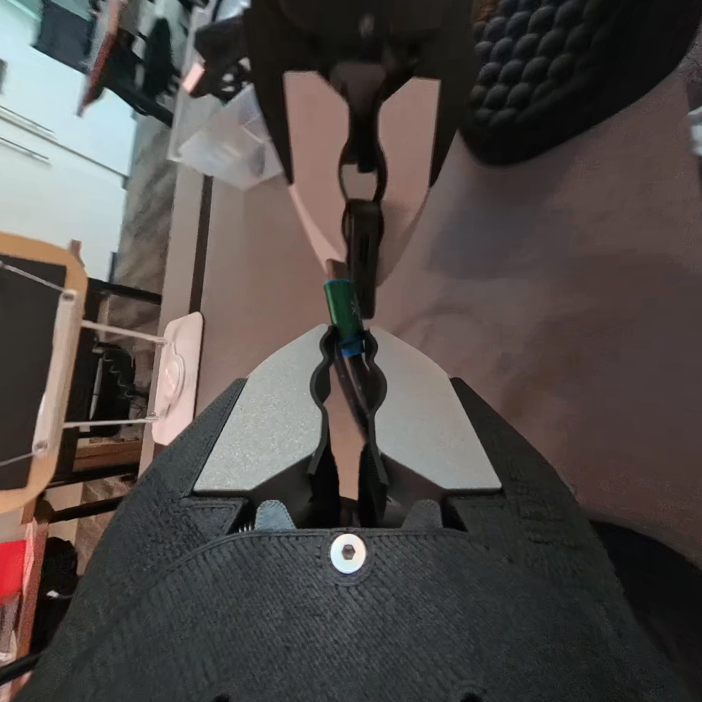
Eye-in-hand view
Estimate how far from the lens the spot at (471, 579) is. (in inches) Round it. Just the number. 2
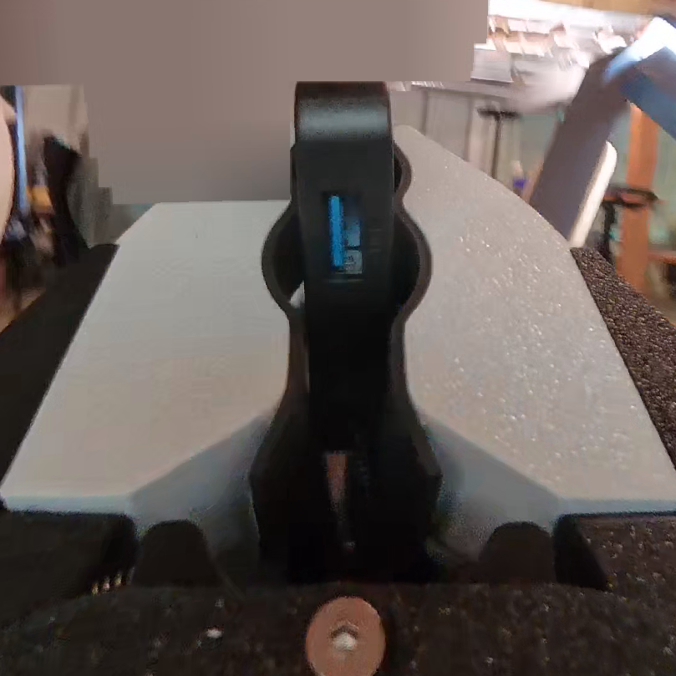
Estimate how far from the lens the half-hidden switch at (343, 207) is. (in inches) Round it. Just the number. 4
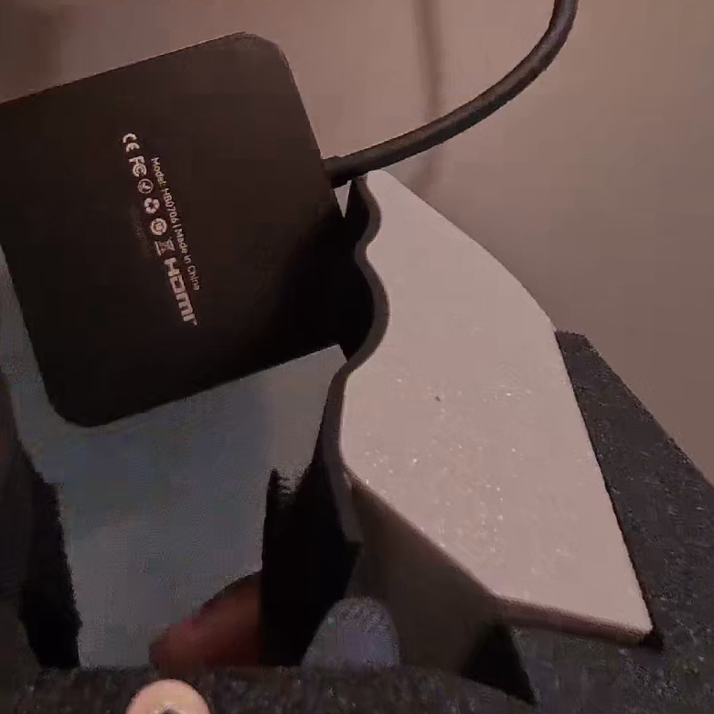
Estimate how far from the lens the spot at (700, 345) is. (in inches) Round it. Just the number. 8
